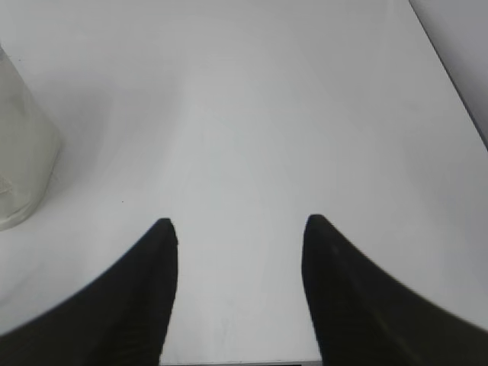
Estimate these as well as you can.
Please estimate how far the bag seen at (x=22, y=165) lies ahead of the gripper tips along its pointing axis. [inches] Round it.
9

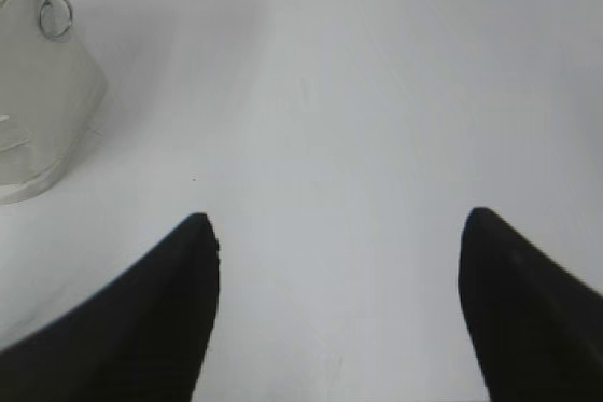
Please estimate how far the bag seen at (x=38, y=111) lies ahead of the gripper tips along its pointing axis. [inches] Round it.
9

